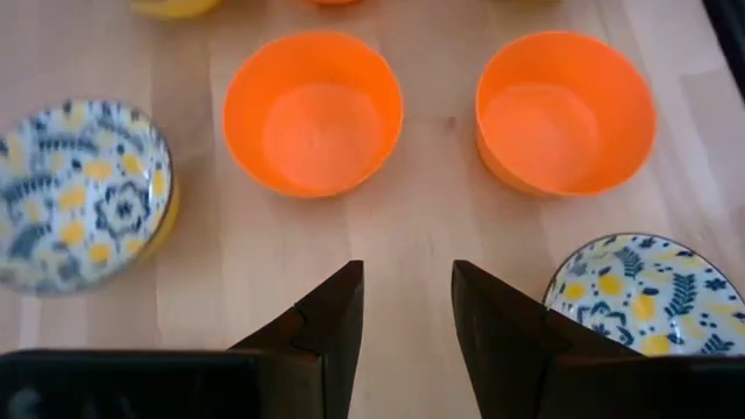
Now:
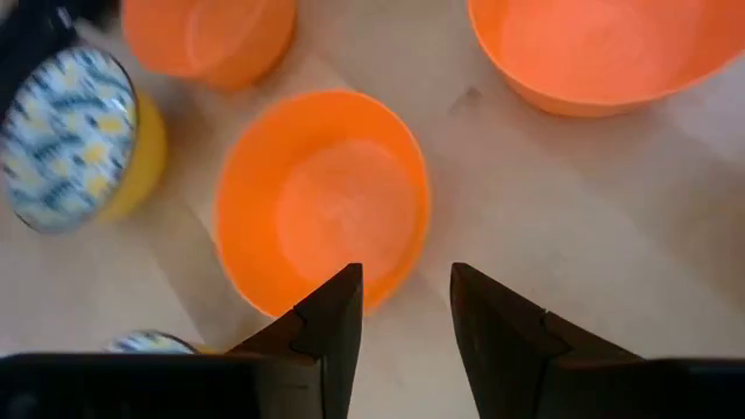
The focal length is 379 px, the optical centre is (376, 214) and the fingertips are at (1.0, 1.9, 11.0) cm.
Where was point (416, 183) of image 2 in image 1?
[381, 148]
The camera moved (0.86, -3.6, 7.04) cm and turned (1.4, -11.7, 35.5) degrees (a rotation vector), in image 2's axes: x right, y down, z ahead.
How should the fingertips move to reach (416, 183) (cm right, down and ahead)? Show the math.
In image 1: (381, 148)
Lens distortion: small
Corrected for the turn = (381, 148) rotated by (-1.4, 11.7, -35.5) degrees = (417, 142)
Disparity in y = 142 - 183 = -41 px
Pixels from centre = 142 - 214 = -72 px
Depth = (focal length * move down - pixels from centre * move ahead) / disparity = (379 * (-3.6) - (-72) * 7.04) / (-41) = (-1364.4 - (-506.88)) / (-41) = -857.52 / (-41) = 20.9 cm
Right of the camera = (x - centre x) * depth / focal length = (416 - 376) * 20.9 / 379 = 2.2 cm
Down from the camera = (y - centre y) * depth / focal length = (183 - 214) * 20.9 / 379 = -1.7 cm
Offset = (right, down, depth) - fingertips = (2.2, -1.7, 20.9) - (1.0, 1.9, 11.0) = (1.2, -3.6, 9.9) cm
Between the fingers? no
